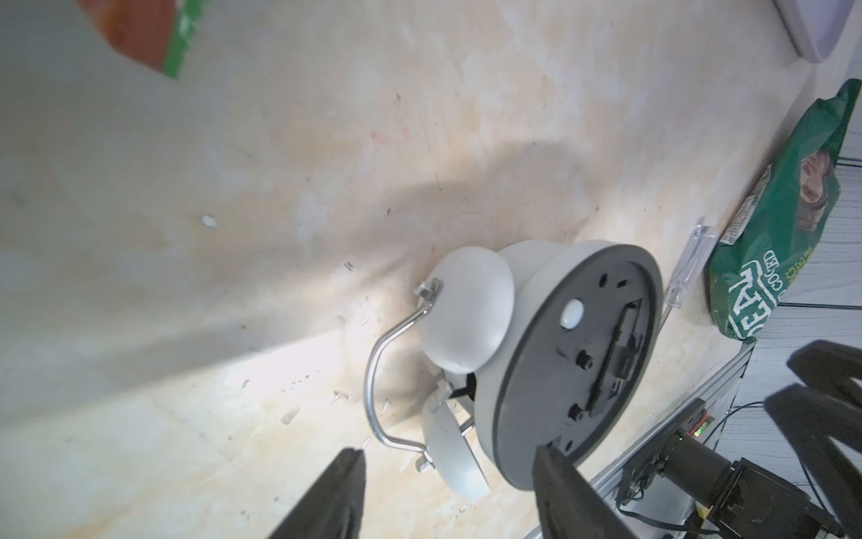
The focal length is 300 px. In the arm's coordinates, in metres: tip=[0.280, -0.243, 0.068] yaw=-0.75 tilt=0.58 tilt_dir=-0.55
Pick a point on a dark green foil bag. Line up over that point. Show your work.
Dark green foil bag: pixel (770, 238)
Going straight down, the gripper lands at: (376, 365)
Gap right in the image ≈ 0.392 m
Gap up in the image ≈ 0.015 m
Image right, in the arm's axes = (cos(yaw), sin(yaw)) = (cos(-0.75), sin(-0.75)) = (0.732, -0.682)
Image up, in the arm's axes = (-sin(yaw), cos(yaw)) = (0.682, 0.732)
Move = gap right * image right + gap up * image up = 0.392 * (0.732, -0.682) + 0.015 * (0.682, 0.732) = (0.297, -0.256) m
Goal = tip + move = (0.280, -0.243) + (0.297, -0.256) = (0.577, -0.499) m
Length of the move = sqrt(0.297^2 + (-0.256)^2) = 0.392 m
Already lined up (within 0.02 m)? 0.392 >= 0.02, so no
